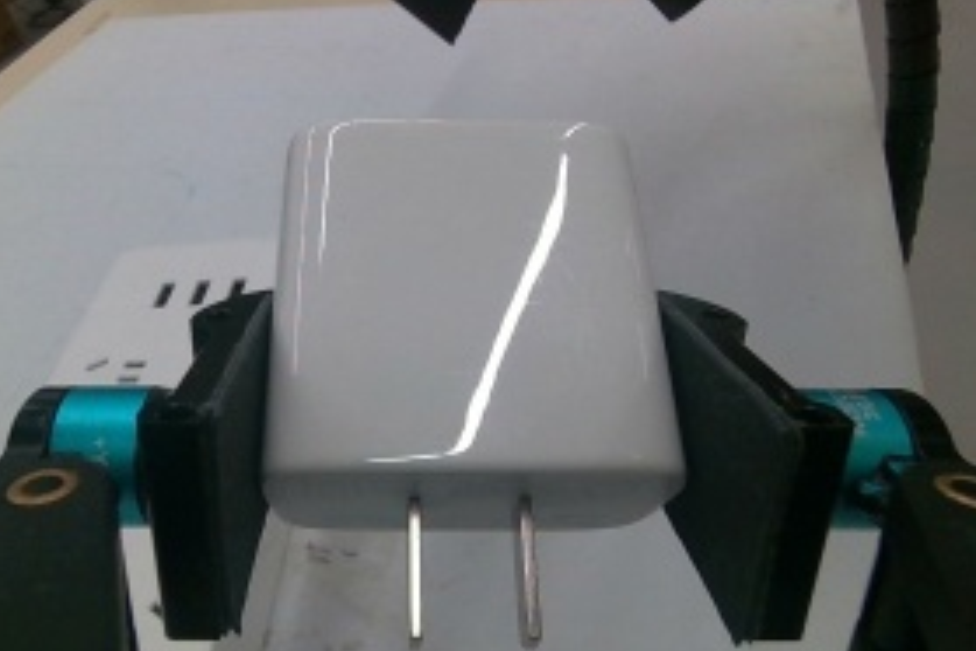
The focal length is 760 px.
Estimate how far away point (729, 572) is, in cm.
7.1
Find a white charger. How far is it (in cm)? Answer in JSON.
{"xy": [470, 404], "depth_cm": 7.5}
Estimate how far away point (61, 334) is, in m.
0.32
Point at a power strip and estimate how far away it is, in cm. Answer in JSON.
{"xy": [127, 351], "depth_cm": 25.7}
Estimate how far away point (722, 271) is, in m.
0.28
